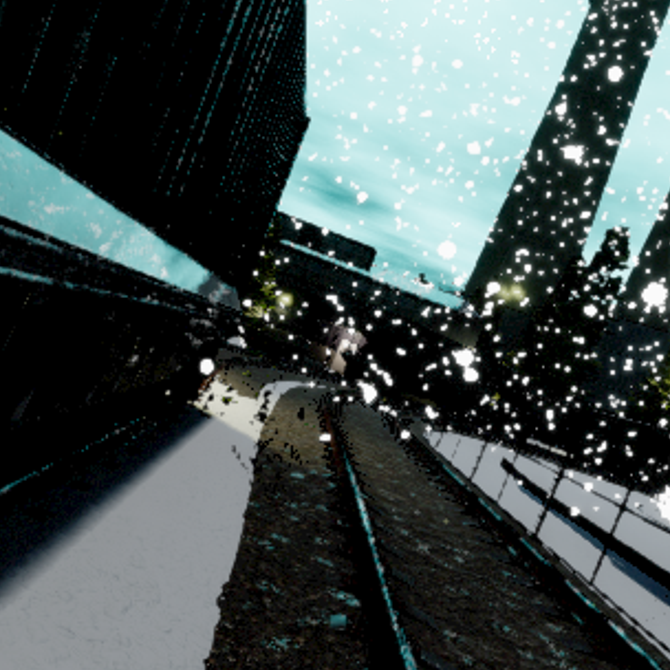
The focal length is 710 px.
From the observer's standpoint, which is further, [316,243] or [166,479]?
[316,243]

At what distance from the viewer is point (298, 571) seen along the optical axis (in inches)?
183

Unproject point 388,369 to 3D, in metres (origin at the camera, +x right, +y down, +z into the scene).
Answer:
(2.71, 1.94, 37.59)

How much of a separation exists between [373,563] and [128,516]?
5.53 feet

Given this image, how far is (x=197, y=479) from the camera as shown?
5.87m

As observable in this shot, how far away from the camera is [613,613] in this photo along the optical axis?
7.62 metres

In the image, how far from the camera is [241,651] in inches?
130

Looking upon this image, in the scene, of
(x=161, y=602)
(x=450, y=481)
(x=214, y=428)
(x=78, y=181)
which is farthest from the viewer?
(x=450, y=481)

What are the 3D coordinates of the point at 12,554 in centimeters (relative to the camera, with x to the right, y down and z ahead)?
(-147, 100, 304)

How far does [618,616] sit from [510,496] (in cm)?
794

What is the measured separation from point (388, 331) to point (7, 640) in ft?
117

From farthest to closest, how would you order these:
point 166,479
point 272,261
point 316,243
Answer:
point 316,243 → point 272,261 → point 166,479

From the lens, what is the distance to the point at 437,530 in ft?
25.9

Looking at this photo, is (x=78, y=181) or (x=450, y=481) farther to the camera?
(x=450, y=481)

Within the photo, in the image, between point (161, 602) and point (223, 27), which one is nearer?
point (161, 602)

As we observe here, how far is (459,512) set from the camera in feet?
31.7

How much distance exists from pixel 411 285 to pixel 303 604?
57.7 m

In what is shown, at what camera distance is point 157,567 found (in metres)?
3.74

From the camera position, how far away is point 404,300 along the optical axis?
55446 millimetres

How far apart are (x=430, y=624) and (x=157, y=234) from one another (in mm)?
3027

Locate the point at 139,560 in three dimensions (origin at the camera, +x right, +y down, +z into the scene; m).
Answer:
(-1.06, 1.23, 3.68)

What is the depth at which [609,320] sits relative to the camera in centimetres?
6594

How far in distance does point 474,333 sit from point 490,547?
159 ft
